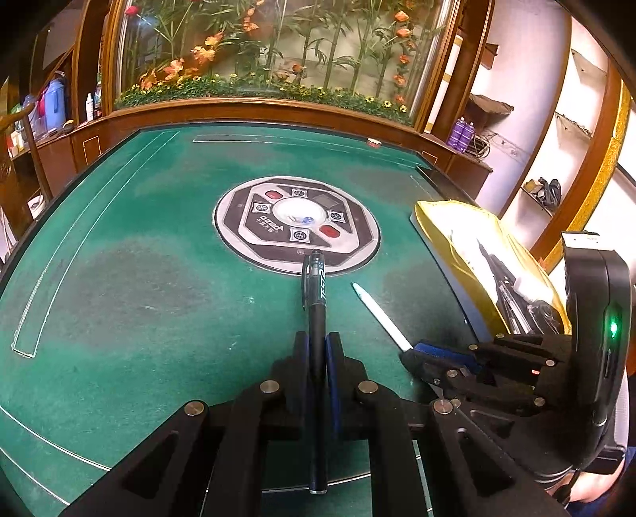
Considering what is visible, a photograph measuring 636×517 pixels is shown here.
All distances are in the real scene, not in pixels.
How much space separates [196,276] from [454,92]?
5.792ft

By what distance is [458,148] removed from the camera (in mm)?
1171

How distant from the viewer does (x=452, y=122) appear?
3.790ft

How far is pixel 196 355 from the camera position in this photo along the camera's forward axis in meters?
0.146

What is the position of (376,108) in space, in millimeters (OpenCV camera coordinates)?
(351, -940, 1119)

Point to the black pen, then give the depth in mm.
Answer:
[315,302], 140 mm

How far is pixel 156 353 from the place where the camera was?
0.138 metres

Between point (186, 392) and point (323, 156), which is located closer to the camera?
point (186, 392)

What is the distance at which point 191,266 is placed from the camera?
0.196 metres

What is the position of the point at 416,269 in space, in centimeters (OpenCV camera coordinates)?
(11.4, -0.6, 25.6)

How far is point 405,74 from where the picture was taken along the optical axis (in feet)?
3.257

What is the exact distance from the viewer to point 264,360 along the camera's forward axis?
15.6 centimetres

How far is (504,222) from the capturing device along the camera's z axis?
3.477 feet

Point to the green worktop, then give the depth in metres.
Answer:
[119,278], 0.168 metres

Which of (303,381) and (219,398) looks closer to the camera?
(303,381)

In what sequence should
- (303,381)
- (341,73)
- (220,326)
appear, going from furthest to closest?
1. (341,73)
2. (220,326)
3. (303,381)

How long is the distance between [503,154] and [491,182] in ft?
0.763

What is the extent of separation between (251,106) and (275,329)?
1.200 m

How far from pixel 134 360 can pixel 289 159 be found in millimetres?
379
